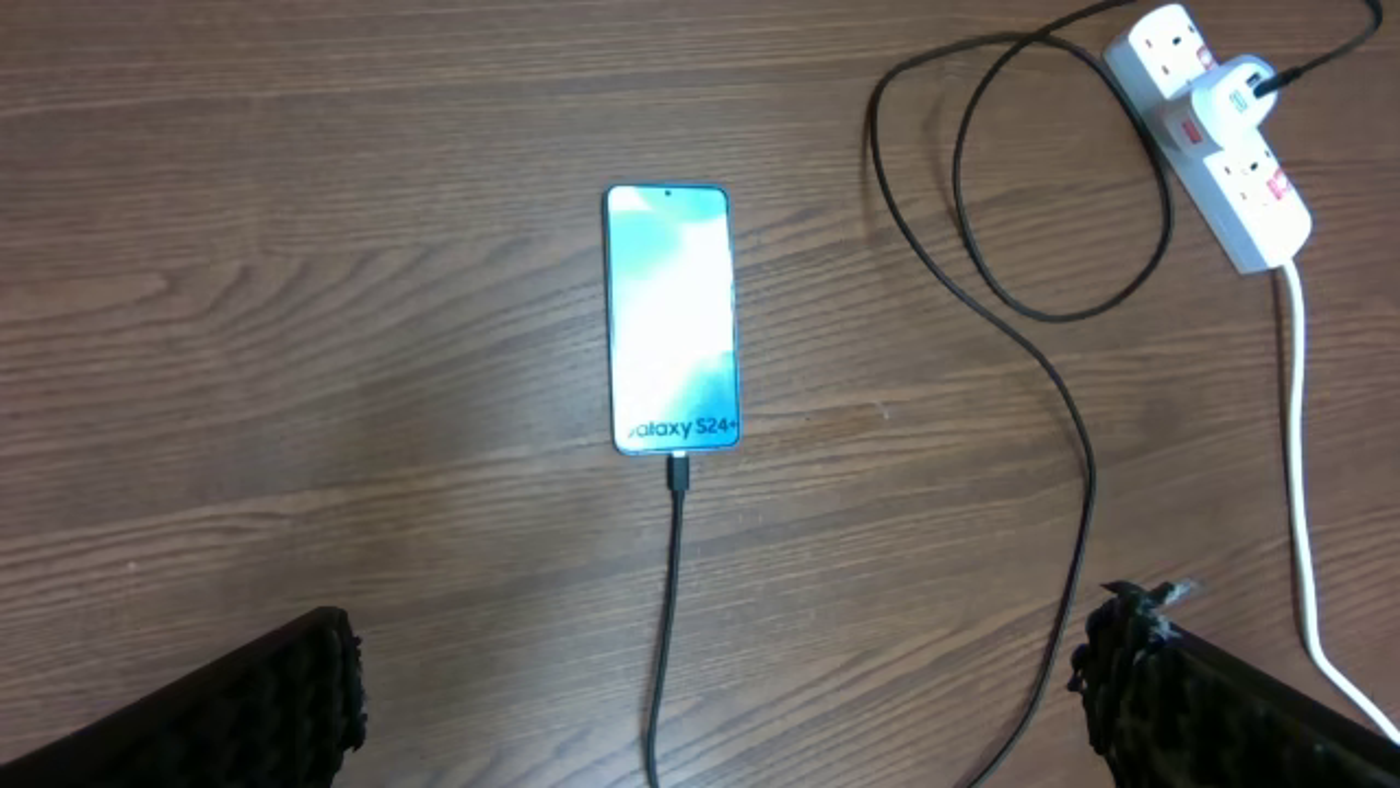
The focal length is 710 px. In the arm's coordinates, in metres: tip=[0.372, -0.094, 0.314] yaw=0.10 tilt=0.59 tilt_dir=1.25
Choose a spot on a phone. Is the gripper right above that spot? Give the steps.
Phone: pixel (672, 327)
Where the gripper would land: (549, 492)
Error right in the picture ≈ 0.068 m
Error up in the picture ≈ 0.098 m
Picture right, in the arm's axes = (cos(yaw), sin(yaw)) = (cos(0.10), sin(0.10)) = (0.995, 0.100)
Picture up, in the arm's axes = (-sin(yaw), cos(yaw)) = (-0.100, 0.995)
Move = error right × picture right + error up × picture up = 0.068 × (0.995, 0.100) + 0.098 × (-0.100, 0.995) = (0.058, 0.104) m
Target = tip + move = (0.372, -0.094) + (0.058, 0.104) = (0.430, 0.010) m
Distance to move = √(0.058² + 0.104²) = 0.119 m
Lined up (within 0.02 m)? 0.119 ≥ 0.02, so no
